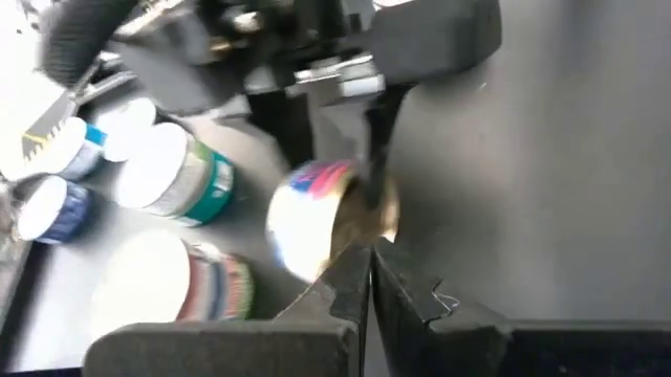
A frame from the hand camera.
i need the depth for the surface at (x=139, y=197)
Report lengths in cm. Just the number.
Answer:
29.7
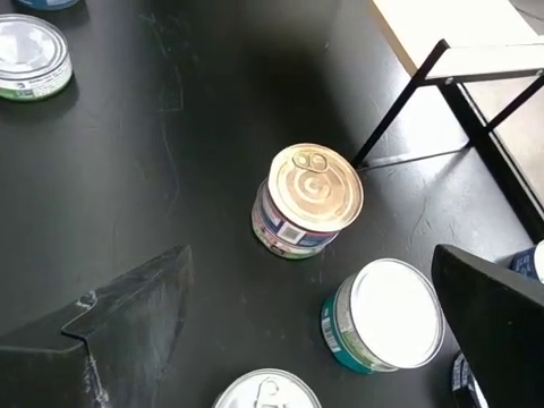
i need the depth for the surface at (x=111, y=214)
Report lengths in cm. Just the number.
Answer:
33.9
